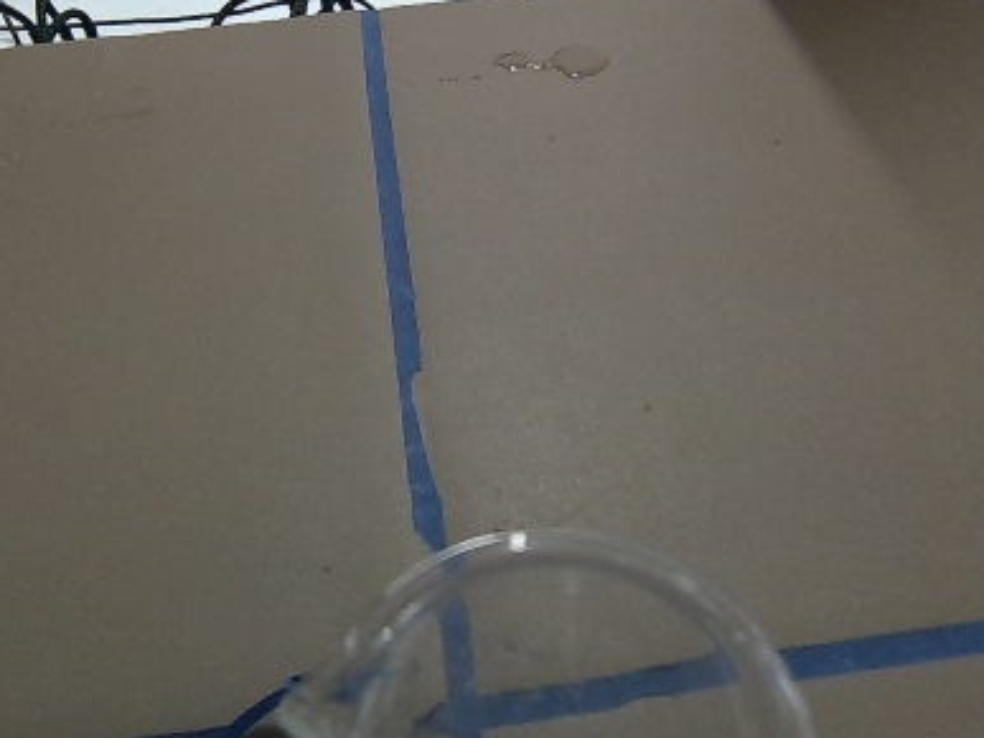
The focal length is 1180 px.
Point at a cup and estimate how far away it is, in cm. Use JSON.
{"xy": [547, 698], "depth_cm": 29.3}
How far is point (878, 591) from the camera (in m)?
0.35
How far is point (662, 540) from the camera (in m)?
0.37
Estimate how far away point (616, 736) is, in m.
0.28
